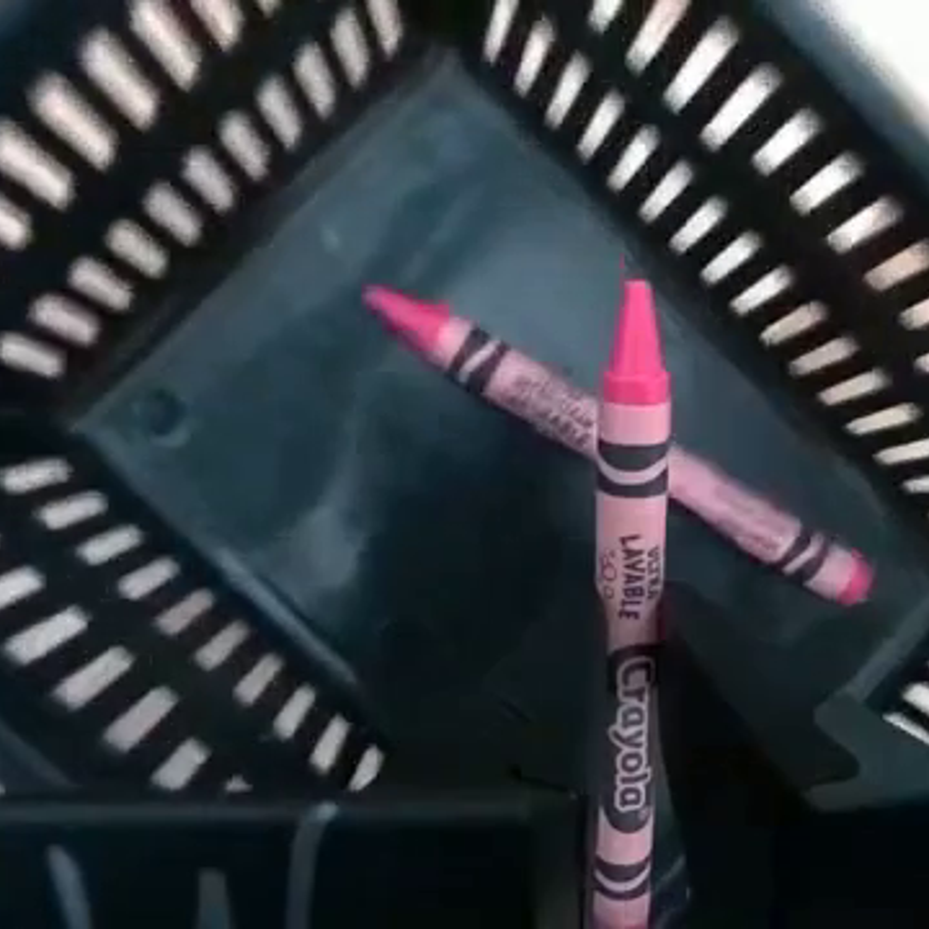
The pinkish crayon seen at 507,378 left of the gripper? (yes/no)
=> Yes.
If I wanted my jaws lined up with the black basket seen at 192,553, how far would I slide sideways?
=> 0.066 m to the left.
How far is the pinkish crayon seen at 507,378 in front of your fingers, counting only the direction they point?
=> About 0.030 m.
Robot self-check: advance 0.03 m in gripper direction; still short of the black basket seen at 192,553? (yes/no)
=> No.
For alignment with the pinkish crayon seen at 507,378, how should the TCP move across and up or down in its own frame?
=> 0.018 m to the left, then 0.024 m up.
